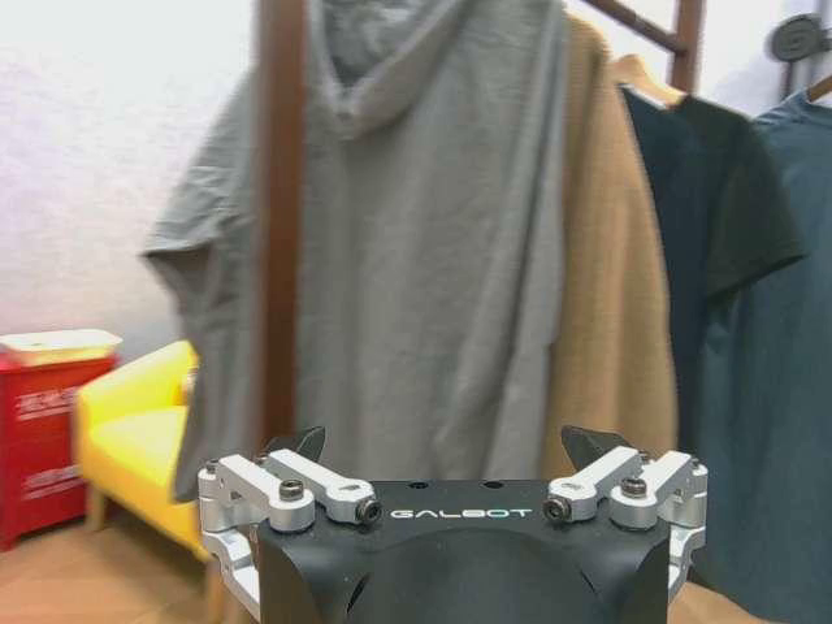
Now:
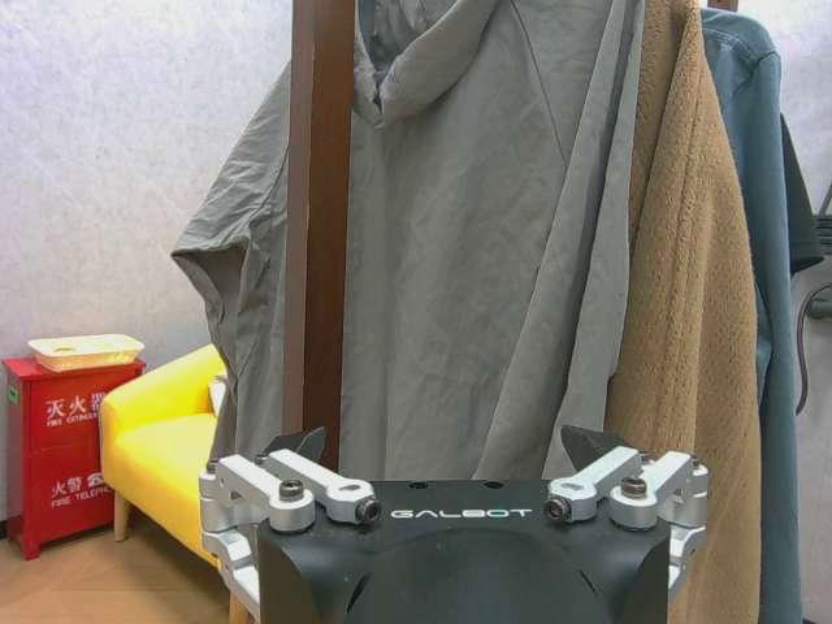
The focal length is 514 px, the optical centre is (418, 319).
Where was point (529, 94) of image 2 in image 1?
[477, 114]
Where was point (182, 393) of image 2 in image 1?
[155, 386]
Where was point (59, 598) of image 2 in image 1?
[36, 588]
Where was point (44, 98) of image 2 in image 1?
[11, 92]
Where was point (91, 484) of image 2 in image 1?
[66, 476]
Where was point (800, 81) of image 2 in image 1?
[739, 89]
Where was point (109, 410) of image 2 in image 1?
[83, 403]
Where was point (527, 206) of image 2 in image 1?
[475, 207]
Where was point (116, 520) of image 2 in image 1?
[92, 511]
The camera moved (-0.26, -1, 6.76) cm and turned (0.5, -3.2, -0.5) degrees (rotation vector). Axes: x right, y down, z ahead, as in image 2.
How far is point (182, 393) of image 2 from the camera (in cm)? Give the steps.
In image 1: (155, 386)
Lens distortion: small
With the camera's turn undone = (155, 386) rotated by (-0.5, 3.2, 0.5) degrees = (189, 387)
Disparity in x = 189 - 182 = 7 px, too small to triangulate
Depth: about 160.6 cm
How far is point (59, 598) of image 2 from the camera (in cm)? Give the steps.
In image 1: (36, 588)
Lens distortion: small
With the camera's turn undone = (36, 588) rotated by (-0.5, 3.2, 0.5) degrees = (75, 580)
Disparity in y = 580 - 598 = -18 px
Pixels from centre = 580 - 319 = 261 px
Depth = (focal length * move down - pixels from centre * move ahead) / disparity = (514 * (-1) - 261 * 6.76) / (-18) = (-514 - 1764.36) / (-18) = -2278.36 / (-18) = 126.6 cm
